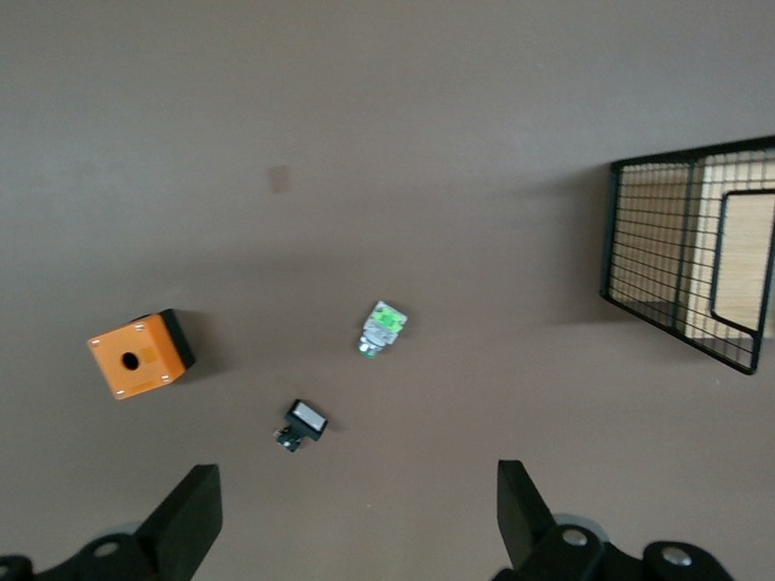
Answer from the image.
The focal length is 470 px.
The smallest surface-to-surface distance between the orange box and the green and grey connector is 20.0 cm.
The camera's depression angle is 78 deg.
